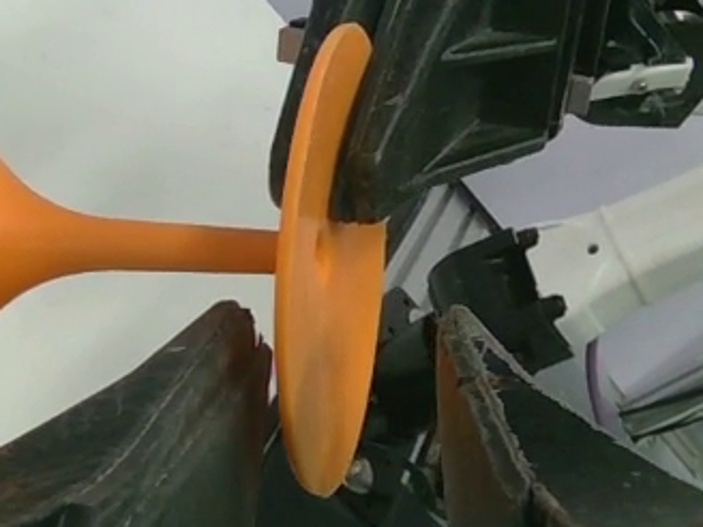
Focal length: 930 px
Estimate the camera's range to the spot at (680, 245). 20.0 in
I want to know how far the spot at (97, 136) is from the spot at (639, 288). 13.1 in
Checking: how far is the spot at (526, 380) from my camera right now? 4.2 in
